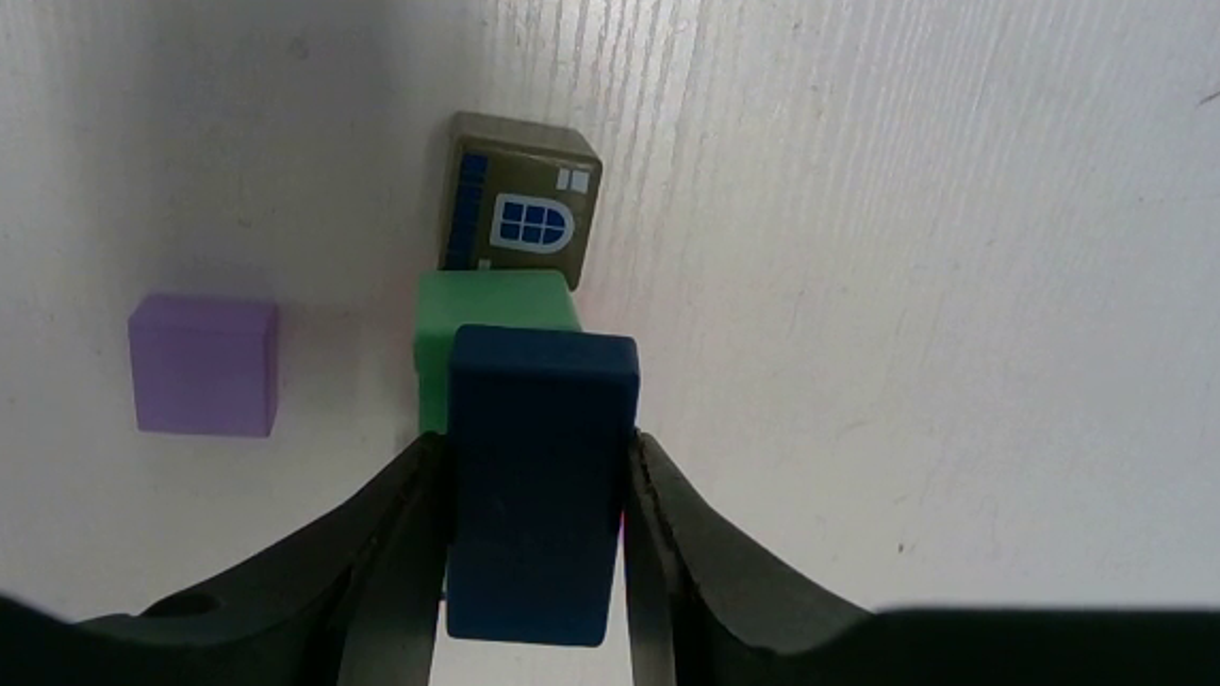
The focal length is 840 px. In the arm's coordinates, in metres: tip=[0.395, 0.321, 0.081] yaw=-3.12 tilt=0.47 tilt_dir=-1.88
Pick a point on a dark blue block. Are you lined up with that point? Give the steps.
Dark blue block: pixel (539, 482)
Going straight down, the gripper lands at: (538, 448)
Gap right in the image ≈ -0.001 m
Gap up in the image ≈ -0.001 m
Image right, in the arm's axes = (cos(yaw), sin(yaw)) = (cos(-3.12), sin(-3.12)) = (-1.000, -0.022)
Image up, in the arm's axes = (-sin(yaw), cos(yaw)) = (0.022, -1.000)
Move = gap right * image right + gap up * image up = -0.001 * (-1.000, -0.022) + (-0.001) * (0.022, -1.000) = (0.001, 0.001) m
Target = tip + move = (0.395, 0.321) + (0.001, 0.001) = (0.396, 0.322) m
Distance to move = sqrt(0.001^2 + 0.001^2) = 0.001 m
Lined up (within 0.02 m)? 0.001 < 0.02, so yes
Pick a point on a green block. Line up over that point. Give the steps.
Green block: pixel (497, 305)
Going straight down, the gripper lands at: (538, 448)
Gap right in the image ≈ -0.006 m
Gap up in the image ≈ 0.020 m
Image right, in the arm's axes = (cos(yaw), sin(yaw)) = (cos(-3.12), sin(-3.12)) = (-1.000, -0.022)
Image up, in the arm's axes = (-sin(yaw), cos(yaw)) = (0.022, -1.000)
Move = gap right * image right + gap up * image up = -0.006 * (-1.000, -0.022) + 0.020 * (0.022, -1.000) = (0.006, -0.020) m
Target = tip + move = (0.395, 0.321) + (0.006, -0.020) = (0.401, 0.301) m
Distance to move = sqrt(0.006^2 + (-0.020)^2) = 0.021 m
Lined up before the move (within 0.02 m)? 0.021 >= 0.02, so no
